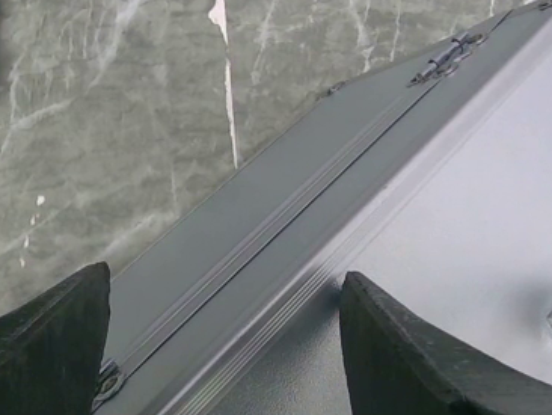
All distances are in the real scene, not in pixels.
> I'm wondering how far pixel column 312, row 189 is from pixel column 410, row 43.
230 millimetres
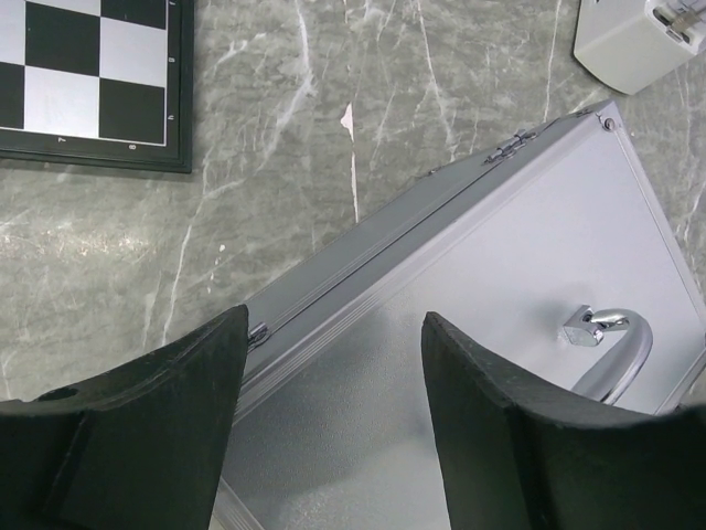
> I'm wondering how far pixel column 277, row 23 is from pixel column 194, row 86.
79 millimetres
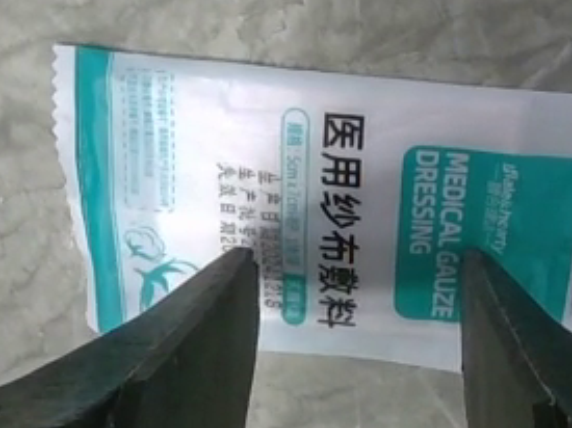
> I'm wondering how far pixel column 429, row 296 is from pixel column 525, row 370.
68 millimetres
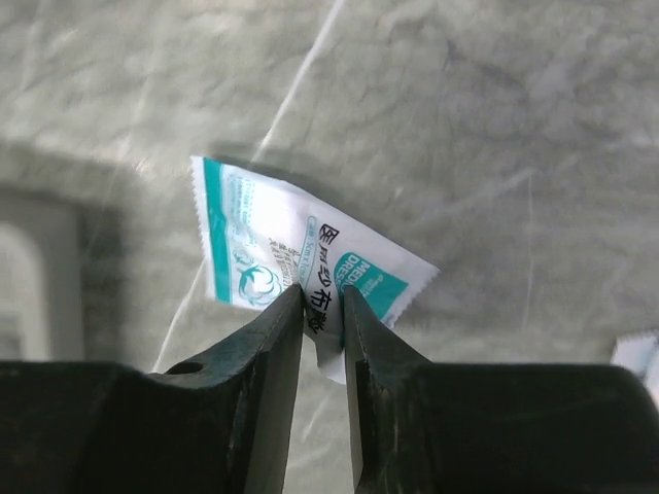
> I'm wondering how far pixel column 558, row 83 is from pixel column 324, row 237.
91 millimetres
